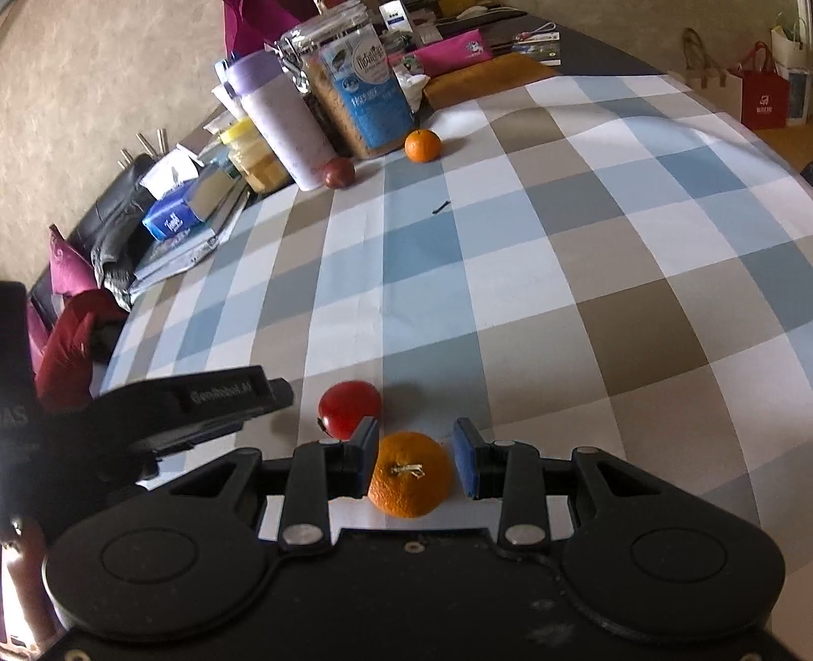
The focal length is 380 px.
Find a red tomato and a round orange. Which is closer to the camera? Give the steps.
Red tomato: at (345, 402), depth ≈ 20.4 cm
Round orange: at (421, 145), depth ≈ 35.0 cm
Depths: 20.4 < 35.0
Closer: red tomato
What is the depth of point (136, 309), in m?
0.494
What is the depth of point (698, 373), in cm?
15.9
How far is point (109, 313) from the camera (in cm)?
53.4
